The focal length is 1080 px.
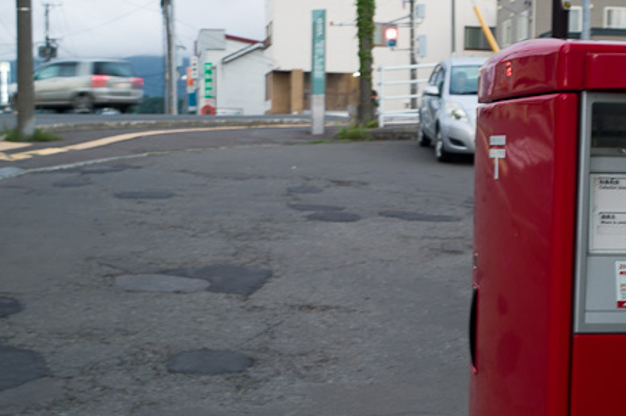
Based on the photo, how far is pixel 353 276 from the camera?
9.36 meters

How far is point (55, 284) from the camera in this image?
8878 mm

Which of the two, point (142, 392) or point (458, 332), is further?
point (458, 332)

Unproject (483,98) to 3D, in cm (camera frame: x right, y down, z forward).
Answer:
(43, -28, 272)

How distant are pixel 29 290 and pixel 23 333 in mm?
1091

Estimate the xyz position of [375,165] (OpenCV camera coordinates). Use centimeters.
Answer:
(98, -65, 1674)

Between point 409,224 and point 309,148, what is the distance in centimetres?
808

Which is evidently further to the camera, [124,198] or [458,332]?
[124,198]

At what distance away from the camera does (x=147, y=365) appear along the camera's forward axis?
707cm

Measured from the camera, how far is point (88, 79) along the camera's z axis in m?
39.2

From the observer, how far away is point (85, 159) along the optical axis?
16.4 metres

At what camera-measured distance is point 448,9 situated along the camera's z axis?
6859cm

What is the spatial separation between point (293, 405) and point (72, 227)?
5207mm

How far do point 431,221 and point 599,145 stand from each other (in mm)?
9505

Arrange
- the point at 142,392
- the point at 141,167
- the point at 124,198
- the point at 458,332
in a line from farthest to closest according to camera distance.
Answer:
the point at 141,167, the point at 124,198, the point at 458,332, the point at 142,392

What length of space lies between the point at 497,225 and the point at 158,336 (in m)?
5.49

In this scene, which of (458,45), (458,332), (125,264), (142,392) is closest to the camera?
(142,392)

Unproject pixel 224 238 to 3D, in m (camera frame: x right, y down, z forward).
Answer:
(-0.85, 0.31, 10.65)

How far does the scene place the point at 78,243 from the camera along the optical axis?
10306 mm

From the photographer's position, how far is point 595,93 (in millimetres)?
2149

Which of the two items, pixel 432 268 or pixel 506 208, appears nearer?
pixel 506 208

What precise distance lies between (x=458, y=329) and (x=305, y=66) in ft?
211

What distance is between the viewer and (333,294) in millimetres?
8776
